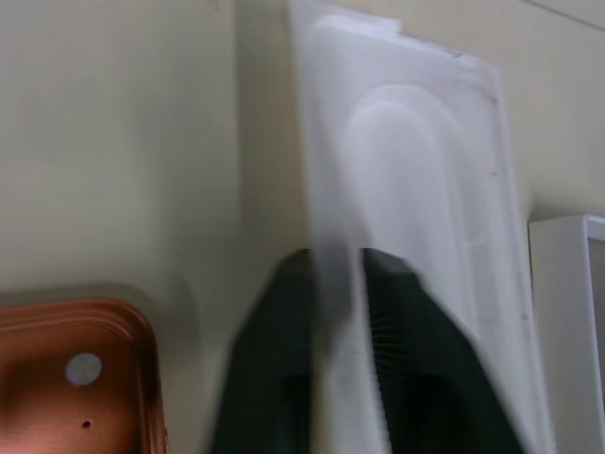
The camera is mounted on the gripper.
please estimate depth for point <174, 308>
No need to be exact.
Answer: I'd estimate 4 inches.
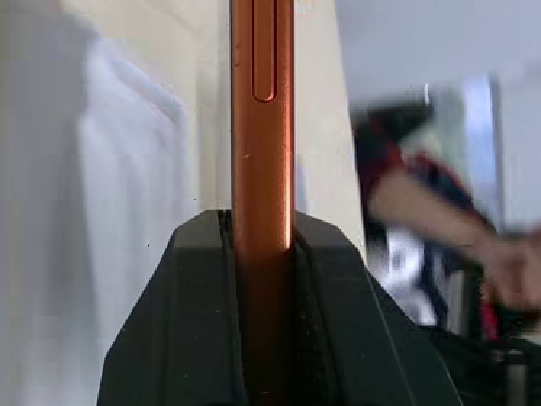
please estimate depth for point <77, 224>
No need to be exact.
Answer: I'd estimate 8 inches.
